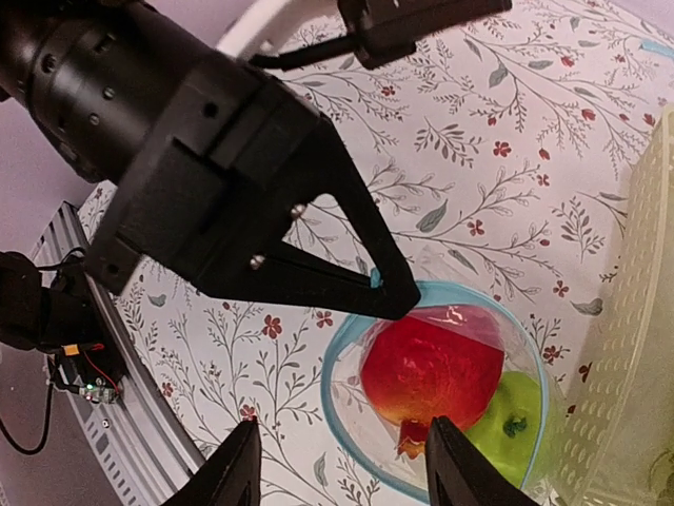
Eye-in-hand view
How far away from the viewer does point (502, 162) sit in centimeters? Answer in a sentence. The range from the camera to point (502, 162) is 28cm.
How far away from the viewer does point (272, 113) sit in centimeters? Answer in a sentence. The camera sees point (272, 113) at a depth of 7cm.
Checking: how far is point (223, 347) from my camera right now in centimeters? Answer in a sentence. The distance between the lens and point (223, 347) is 30cm.
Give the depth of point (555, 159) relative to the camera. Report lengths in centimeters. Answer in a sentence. From the lens, point (555, 159) is about 27cm away.
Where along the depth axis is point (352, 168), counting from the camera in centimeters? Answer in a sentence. The distance between the lens and point (352, 168) is 10cm.
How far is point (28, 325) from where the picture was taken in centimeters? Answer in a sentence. The z-distance from the camera to point (28, 325) is 25cm.
